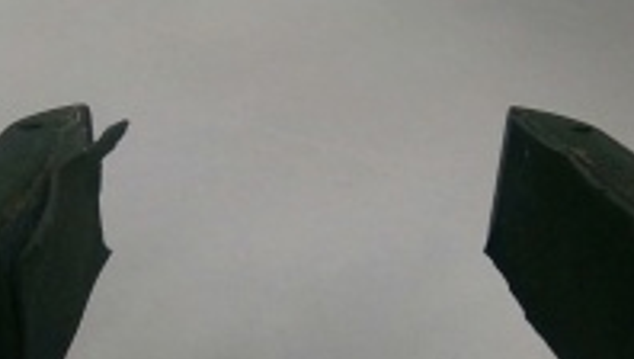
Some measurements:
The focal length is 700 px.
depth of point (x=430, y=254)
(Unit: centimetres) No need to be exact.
18 cm.
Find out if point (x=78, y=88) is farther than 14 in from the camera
No.
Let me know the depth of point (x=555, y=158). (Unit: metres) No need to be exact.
0.10 m.
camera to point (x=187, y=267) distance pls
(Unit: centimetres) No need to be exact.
16 cm.
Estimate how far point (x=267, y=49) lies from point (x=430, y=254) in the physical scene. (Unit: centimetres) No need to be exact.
9 cm.
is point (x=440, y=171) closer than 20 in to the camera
Yes.
